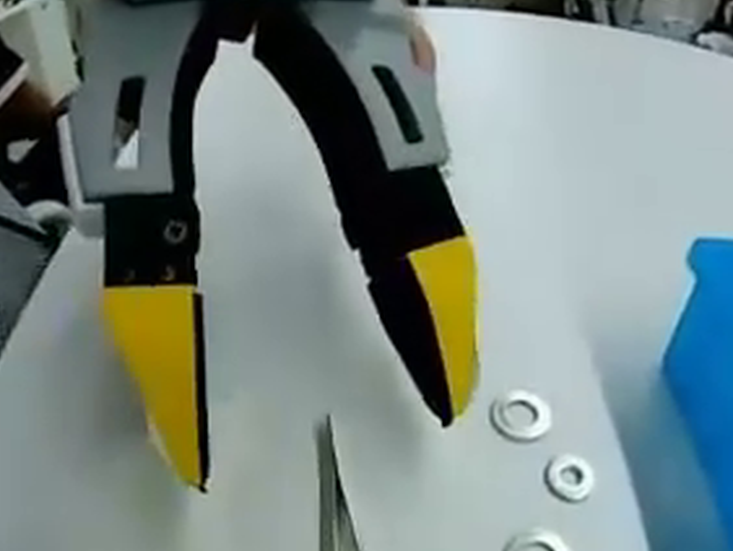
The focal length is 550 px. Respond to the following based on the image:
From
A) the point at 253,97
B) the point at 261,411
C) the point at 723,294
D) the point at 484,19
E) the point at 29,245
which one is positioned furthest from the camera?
the point at 484,19

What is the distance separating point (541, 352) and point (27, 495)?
18.6 centimetres

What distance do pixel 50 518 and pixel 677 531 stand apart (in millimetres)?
195

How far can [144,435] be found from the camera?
16.5cm

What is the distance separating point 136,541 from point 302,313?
0.104 metres

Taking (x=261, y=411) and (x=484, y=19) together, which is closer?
(x=261, y=411)

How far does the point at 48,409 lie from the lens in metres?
0.174

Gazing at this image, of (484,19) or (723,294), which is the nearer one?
(723,294)

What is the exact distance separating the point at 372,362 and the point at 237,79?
0.349 m

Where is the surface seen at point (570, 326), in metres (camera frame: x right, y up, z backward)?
(0.078, -0.017, -0.201)

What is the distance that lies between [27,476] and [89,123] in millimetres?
119

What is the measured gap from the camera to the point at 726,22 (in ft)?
5.392

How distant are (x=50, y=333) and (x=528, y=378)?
19.2cm

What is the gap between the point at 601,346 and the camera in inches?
7.59

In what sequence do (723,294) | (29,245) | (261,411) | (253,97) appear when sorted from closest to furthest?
(723,294)
(261,411)
(29,245)
(253,97)

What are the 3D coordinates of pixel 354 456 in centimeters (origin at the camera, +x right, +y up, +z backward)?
(-0.4, -5.4, -15.8)

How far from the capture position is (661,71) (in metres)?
0.517

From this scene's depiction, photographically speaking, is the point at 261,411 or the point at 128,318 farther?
the point at 261,411

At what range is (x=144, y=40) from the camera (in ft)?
0.406

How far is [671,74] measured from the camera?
0.520m

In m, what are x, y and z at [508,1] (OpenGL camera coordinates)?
(0.598, 1.238, -2.158)

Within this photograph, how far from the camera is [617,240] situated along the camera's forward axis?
0.815 feet

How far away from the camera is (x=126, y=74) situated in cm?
12.1
